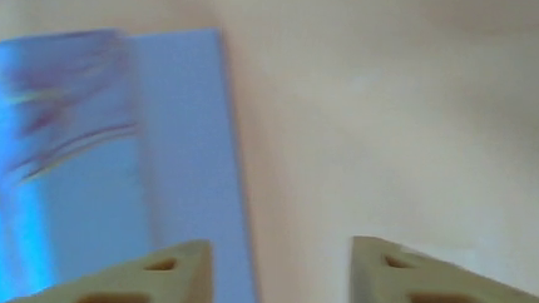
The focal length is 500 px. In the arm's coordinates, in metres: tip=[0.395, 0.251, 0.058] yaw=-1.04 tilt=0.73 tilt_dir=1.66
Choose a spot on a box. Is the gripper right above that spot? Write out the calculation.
Box: at (69, 112)
Where the gripper would land: (398, 186)
Error right in the image ≈ -0.058 m
Error up in the image ≈ 0.022 m
Image right, in the arm's axes = (cos(yaw), sin(yaw)) = (cos(-1.04), sin(-1.04)) = (0.506, -0.862)
Image up, in the arm's axes = (-sin(yaw), cos(yaw)) = (0.862, 0.506)
Move = error right × image right + error up × image up = -0.058 × (0.506, -0.862) + 0.022 × (0.862, 0.506) = (-0.010, 0.061) m
Target = tip + move = (0.395, 0.251) + (-0.010, 0.061) = (0.385, 0.312) m
Length of the move = √((-0.010)² + 0.061²) = 0.062 m
Lined up (within 0.02 m)? 0.062 ≥ 0.02, so no
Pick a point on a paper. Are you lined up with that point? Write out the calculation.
Paper: at (192, 162)
Where the gripper would land: (398, 186)
Error right in the image ≈ -0.057 m
Error up in the image ≈ 0.000 m
Image right, in the arm's axes = (cos(yaw), sin(yaw)) = (cos(-1.04), sin(-1.04)) = (0.506, -0.862)
Image up, in the arm's axes = (-sin(yaw), cos(yaw)) = (0.862, 0.506)
Move = error right × image right + error up × image up = -0.057 × (0.506, -0.862) + 0.000 × (0.862, 0.506) = (-0.029, 0.049) m
Target = tip + move = (0.395, 0.251) + (-0.029, 0.049) = (0.366, 0.300) m
Length of the move = √((-0.029)² + 0.049²) = 0.057 m
Lined up (within 0.02 m)? 0.057 ≥ 0.02, so no
